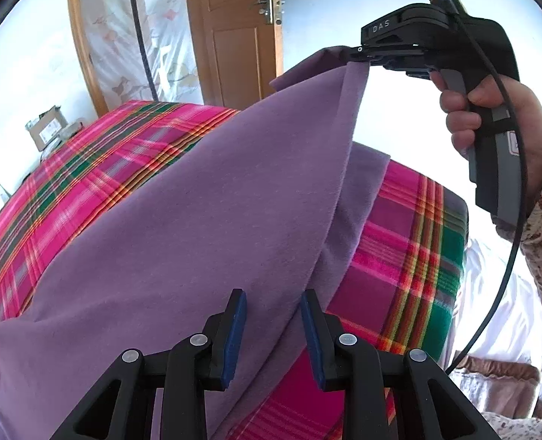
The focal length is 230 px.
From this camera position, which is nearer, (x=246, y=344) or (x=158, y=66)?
(x=246, y=344)

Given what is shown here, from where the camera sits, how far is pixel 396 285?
0.133m

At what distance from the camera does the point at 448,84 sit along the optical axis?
4.42 inches

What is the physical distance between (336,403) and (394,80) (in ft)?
3.746

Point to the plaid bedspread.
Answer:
(409, 263)

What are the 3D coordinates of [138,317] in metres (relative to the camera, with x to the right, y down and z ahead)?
(-0.083, 0.059, 0.117)

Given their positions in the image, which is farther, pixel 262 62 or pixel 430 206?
pixel 262 62

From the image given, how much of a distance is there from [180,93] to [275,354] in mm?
1978

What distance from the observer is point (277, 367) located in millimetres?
104

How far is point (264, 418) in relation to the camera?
8.8 cm

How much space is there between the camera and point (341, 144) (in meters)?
0.166

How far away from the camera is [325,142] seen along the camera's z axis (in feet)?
0.560

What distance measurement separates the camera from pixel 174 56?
4.341 ft

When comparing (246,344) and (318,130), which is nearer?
(246,344)

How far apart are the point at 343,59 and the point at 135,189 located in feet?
0.860

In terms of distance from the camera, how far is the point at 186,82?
1551 millimetres

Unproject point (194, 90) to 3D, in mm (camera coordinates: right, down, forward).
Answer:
(-642, -1088, 1645)

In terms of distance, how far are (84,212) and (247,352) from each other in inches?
9.32
